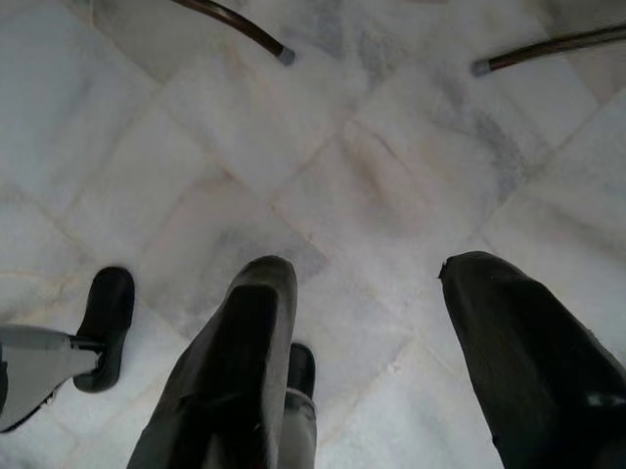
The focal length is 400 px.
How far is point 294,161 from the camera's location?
0.659 meters

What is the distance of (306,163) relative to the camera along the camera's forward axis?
2.162 ft

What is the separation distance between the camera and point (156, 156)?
2.167 ft

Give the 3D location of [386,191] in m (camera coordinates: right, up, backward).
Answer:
(0.122, 0.064, -0.655)

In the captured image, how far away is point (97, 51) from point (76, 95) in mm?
83

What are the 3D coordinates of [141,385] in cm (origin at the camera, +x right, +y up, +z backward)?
(-27.8, -25.0, -64.0)

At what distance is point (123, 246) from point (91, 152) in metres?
0.167

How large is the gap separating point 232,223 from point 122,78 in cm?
31.0

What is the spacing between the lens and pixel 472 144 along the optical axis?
2.156 ft

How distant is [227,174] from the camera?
2.162 feet

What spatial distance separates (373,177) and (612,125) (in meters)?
0.407

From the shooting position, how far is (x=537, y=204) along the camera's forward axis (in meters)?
0.650

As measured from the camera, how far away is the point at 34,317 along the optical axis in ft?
2.131

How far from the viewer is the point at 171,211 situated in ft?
2.160

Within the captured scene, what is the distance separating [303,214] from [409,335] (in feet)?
0.855

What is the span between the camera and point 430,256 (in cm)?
64.8

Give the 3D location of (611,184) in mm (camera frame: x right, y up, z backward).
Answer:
(491, 77, -649)

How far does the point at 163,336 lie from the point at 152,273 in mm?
105
